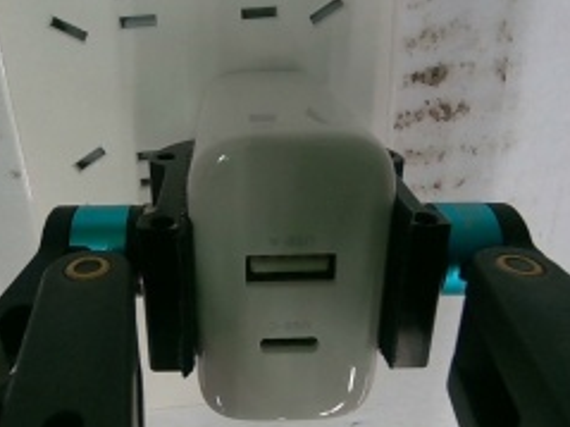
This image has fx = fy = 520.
> Between pixel (x=361, y=184) and the power strip at (x=194, y=8), what's the distance?
A. 5.3 centimetres
B. 11.5 centimetres
C. 25.0 centimetres
D. 2.4 centimetres
A.
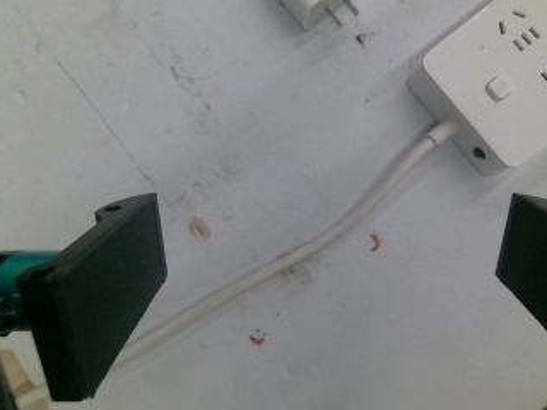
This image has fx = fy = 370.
> Between pixel (x=40, y=222) and pixel (x=23, y=52), what's the distance?
A. 3.3 centimetres
B. 1.7 centimetres
C. 11.6 centimetres
D. 6.2 centimetres
C.
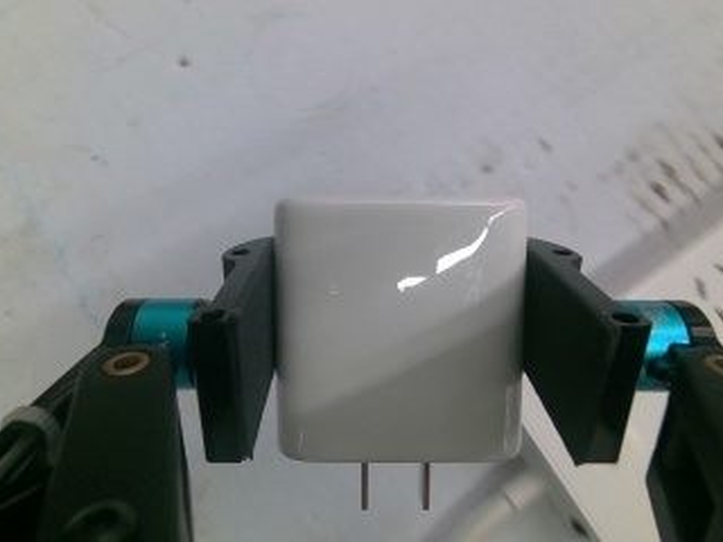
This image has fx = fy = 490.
> Between pixel (x=96, y=127) and pixel (x=715, y=296), what's the distance?
A. 27.3 centimetres
B. 18.3 centimetres
A.
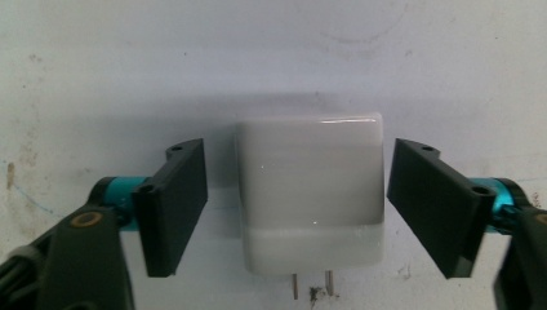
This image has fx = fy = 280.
> Between the white plug adapter at (x=310, y=194) and pixel (x=505, y=164), what's the distance?
A. 19.8 centimetres
B. 9.3 centimetres
B.
